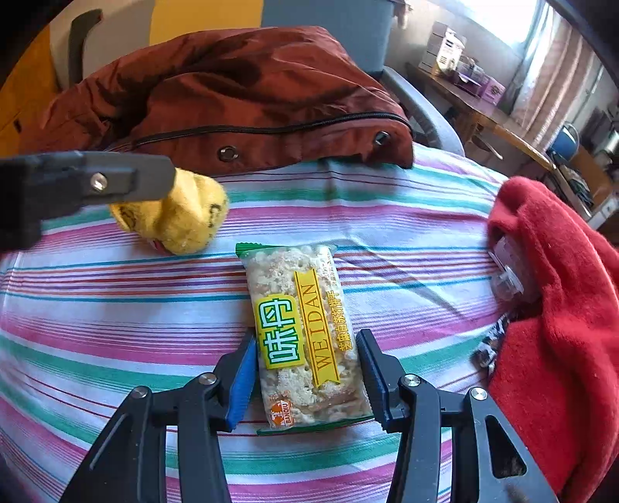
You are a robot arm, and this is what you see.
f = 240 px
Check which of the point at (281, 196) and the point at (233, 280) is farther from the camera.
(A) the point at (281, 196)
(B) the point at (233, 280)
A

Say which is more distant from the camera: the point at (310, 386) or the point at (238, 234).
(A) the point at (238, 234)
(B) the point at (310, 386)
A

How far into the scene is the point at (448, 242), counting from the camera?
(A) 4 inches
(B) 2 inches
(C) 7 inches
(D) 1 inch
C

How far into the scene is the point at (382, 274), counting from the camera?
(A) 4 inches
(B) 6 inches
B

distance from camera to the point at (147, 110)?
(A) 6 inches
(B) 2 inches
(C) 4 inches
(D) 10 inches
A

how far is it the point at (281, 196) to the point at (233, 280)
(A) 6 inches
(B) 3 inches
B

